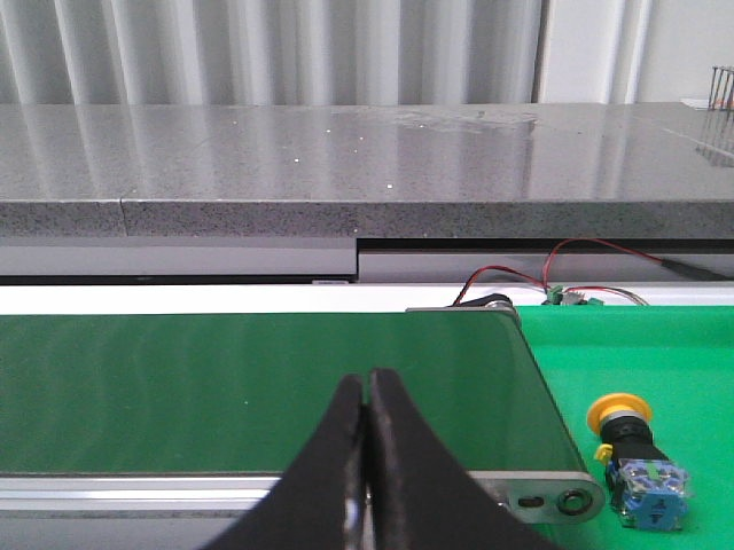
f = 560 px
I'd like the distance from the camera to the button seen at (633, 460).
32.1 cm
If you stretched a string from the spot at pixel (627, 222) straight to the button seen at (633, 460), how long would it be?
28.5 cm
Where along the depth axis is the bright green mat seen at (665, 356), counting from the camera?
45.9 cm
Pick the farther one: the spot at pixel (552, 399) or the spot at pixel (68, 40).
the spot at pixel (68, 40)
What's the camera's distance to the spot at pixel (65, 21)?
100.4 cm
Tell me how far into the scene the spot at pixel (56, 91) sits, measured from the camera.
107.2 cm
